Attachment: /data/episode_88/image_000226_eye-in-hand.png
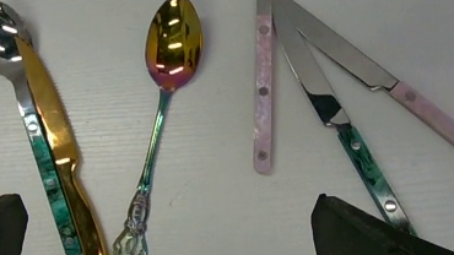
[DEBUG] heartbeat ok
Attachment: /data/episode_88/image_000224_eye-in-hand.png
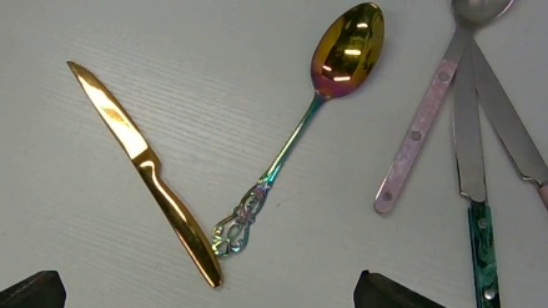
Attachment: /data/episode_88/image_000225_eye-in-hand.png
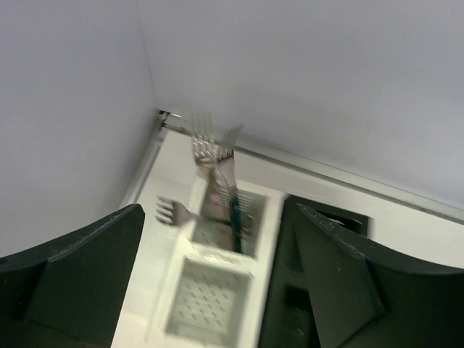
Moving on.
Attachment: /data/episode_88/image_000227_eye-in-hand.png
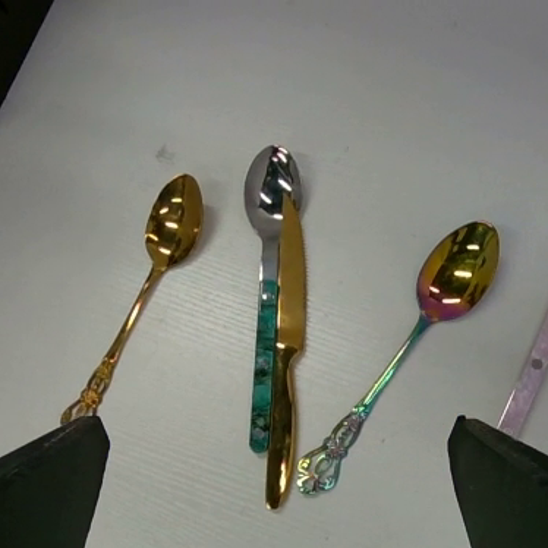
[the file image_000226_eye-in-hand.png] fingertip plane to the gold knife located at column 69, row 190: 12.5 centimetres.
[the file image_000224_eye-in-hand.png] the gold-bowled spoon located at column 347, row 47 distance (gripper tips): 24.8 centimetres.
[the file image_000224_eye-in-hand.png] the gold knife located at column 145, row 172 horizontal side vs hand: Left.
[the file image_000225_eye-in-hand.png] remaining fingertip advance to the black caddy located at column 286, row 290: 1.7 centimetres.
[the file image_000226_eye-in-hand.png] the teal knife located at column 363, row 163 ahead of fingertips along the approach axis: 11.8 centimetres.
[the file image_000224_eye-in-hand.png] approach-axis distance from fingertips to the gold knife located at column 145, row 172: 18.4 centimetres.
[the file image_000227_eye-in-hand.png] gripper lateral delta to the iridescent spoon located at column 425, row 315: Right by 9.7 centimetres.
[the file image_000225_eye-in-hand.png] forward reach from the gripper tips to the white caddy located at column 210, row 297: 4.2 centimetres.
